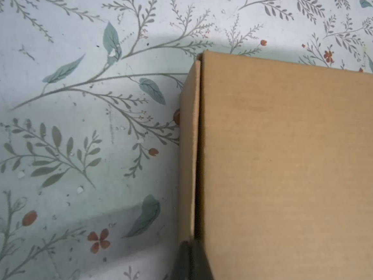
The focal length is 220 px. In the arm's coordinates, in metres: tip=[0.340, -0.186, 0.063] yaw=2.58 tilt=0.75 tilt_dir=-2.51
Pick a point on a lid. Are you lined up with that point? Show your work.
Lid: pixel (313, 170)
Spot straight below the gripper: (162, 232)
Offset right in the image ≈ 0.067 m
Offset up in the image ≈ 0.034 m
Image right, in the arm's axes = (cos(yaw), sin(yaw)) = (cos(2.58), sin(2.58)) = (-0.846, 0.533)
Image up, in the arm's axes = (-sin(yaw), cos(yaw)) = (-0.533, -0.846)
Move = offset right × image right + offset up × image up = 0.067 × (-0.846, 0.533) + 0.034 × (-0.533, -0.846) = (-0.075, 0.007) m
Goal = tip + move = (0.340, -0.186) + (-0.075, 0.007) = (0.265, -0.179) m
Length of the move = √((-0.075)² + 0.007²) = 0.075 m
Lined up (within 0.02 m)? 0.075 ≥ 0.02, so no
